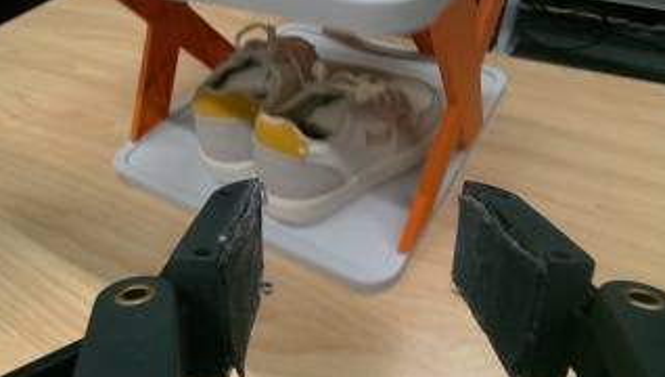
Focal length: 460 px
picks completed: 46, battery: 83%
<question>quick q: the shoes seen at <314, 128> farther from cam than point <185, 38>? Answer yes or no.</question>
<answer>no</answer>
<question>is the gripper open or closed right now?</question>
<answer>the gripper is open.</answer>
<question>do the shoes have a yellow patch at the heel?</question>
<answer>yes, they do</answer>
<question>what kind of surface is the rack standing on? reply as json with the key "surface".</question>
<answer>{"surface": "light wood-grain surface"}</answer>
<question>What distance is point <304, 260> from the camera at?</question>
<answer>It's roughly 11.0 inches from the lens.</answer>
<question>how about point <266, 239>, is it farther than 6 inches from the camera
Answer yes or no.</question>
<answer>yes</answer>
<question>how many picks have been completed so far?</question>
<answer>46 picks have been completed so far.</answer>
